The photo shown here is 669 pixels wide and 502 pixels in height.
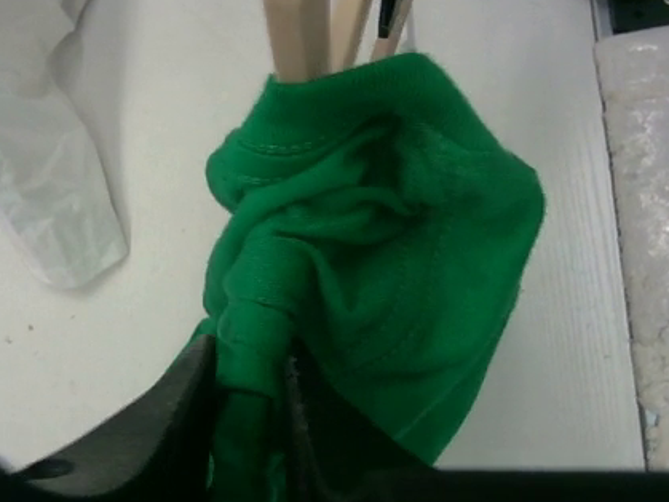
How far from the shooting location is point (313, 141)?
0.425ft

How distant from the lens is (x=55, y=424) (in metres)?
0.525

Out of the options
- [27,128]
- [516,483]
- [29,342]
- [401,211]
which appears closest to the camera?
[516,483]

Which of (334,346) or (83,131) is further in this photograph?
(83,131)

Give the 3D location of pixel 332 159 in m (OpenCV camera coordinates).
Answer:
(-0.001, -0.019, 0.131)

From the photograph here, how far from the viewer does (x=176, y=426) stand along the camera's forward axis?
0.081 meters

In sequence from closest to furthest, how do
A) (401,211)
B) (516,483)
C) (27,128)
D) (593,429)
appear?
(516,483) < (401,211) < (593,429) < (27,128)

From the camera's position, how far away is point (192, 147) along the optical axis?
1.786ft

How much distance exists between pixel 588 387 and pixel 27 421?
1.517ft

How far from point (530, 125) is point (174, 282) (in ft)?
1.012

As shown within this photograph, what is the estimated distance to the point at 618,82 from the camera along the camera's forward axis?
0.463 metres

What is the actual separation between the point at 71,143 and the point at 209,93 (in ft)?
0.420

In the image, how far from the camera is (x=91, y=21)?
60.0 cm

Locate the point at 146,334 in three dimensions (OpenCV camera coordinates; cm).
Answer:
(-16.2, 7.2, 52.0)

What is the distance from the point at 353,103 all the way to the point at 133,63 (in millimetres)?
512

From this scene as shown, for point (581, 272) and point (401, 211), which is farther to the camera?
point (581, 272)

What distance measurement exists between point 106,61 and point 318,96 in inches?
21.01

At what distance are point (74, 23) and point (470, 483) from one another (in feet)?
2.117

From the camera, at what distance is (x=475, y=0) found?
506mm

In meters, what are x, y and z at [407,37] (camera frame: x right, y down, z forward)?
(0.057, -0.169, 0.507)

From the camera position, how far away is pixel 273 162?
0.422 feet

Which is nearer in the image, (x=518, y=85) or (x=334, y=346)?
(x=334, y=346)

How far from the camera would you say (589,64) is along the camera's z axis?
47.5 centimetres
